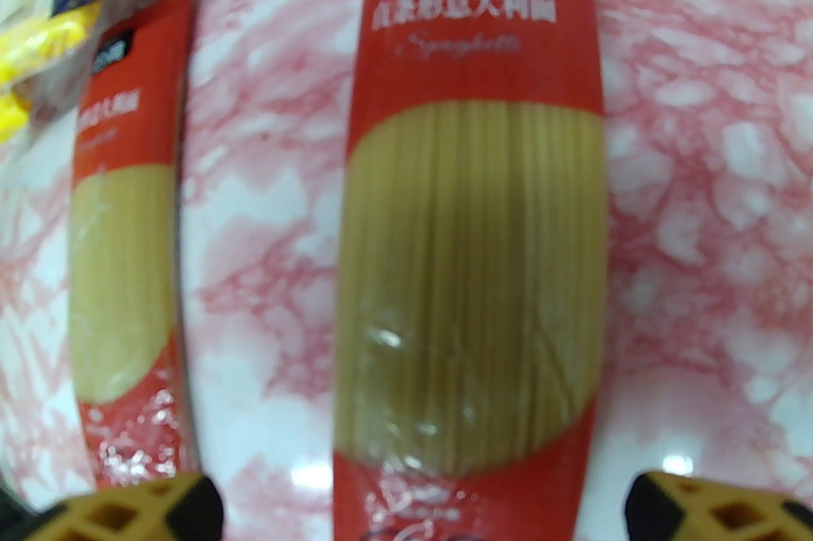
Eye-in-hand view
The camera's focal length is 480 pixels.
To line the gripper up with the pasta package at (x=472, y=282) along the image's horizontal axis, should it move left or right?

Right

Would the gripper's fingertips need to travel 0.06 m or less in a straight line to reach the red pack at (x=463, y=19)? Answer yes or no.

No

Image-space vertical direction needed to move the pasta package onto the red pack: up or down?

Up

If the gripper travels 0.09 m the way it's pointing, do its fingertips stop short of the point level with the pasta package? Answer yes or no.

No

